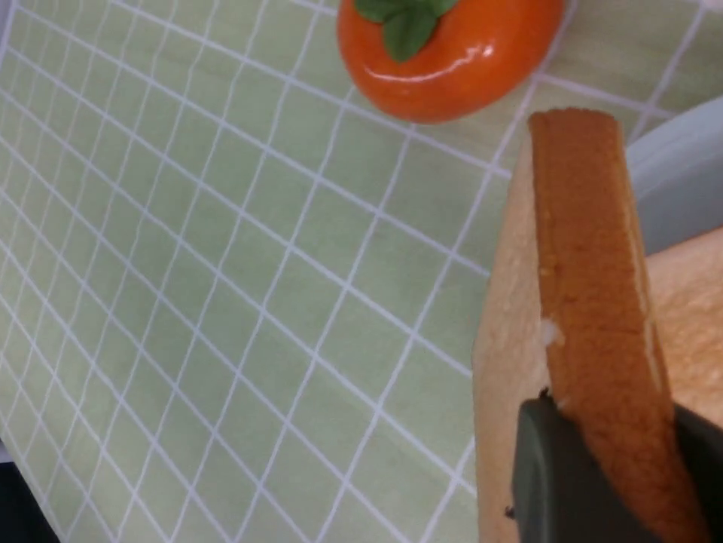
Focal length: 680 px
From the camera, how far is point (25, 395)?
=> About 59.5 cm
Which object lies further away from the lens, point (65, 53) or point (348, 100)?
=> Point (65, 53)
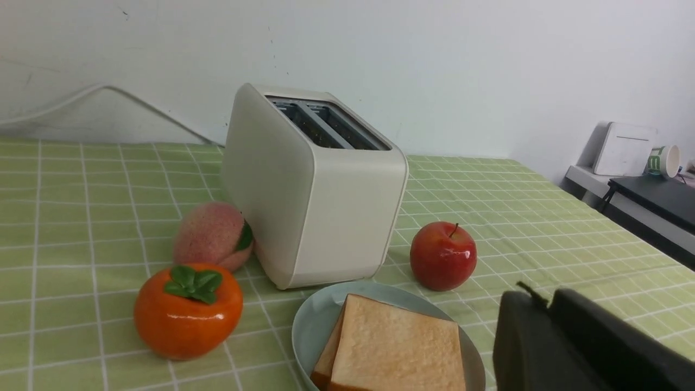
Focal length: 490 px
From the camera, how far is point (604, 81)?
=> About 110.8 cm
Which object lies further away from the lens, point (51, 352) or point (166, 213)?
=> Point (166, 213)
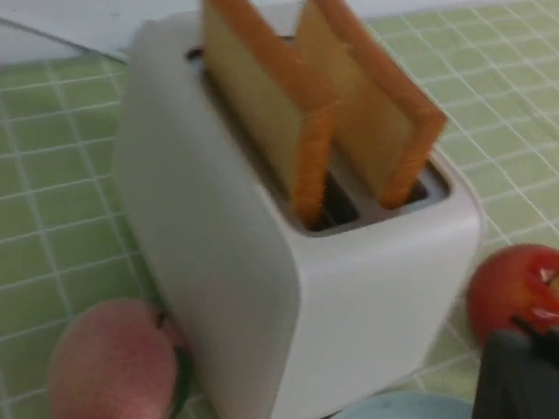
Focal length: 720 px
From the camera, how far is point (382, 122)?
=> About 33.9 cm
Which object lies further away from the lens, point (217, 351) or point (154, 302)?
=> Point (154, 302)
